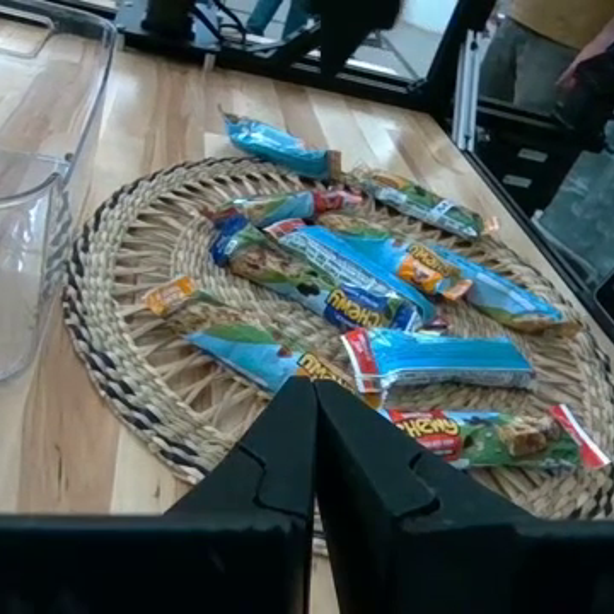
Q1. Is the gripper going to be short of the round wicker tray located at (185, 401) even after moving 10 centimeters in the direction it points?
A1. Yes.

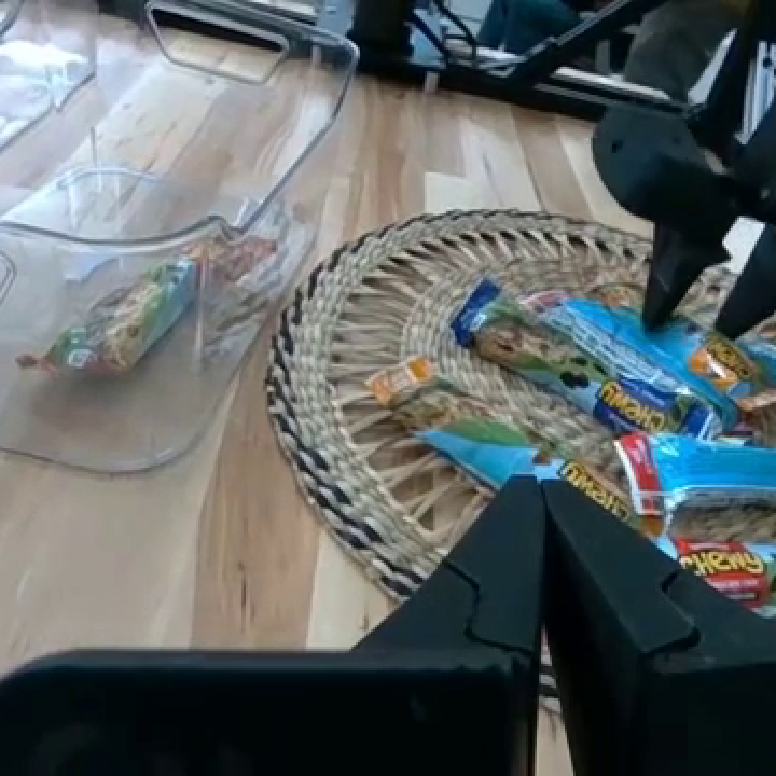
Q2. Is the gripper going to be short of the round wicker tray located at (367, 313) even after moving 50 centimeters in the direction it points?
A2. No.

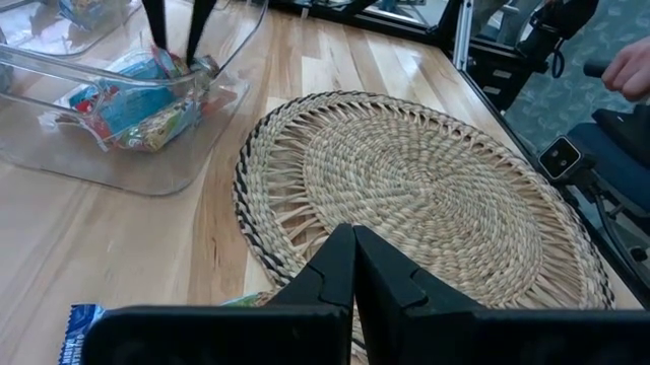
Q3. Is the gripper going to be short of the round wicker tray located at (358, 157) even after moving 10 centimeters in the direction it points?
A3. Yes.

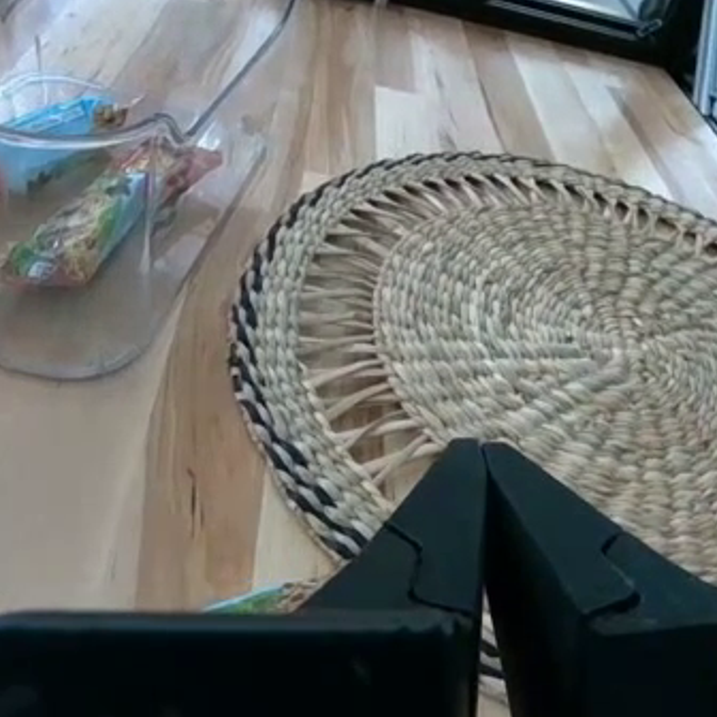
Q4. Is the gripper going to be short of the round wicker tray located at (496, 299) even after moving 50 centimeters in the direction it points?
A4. No.

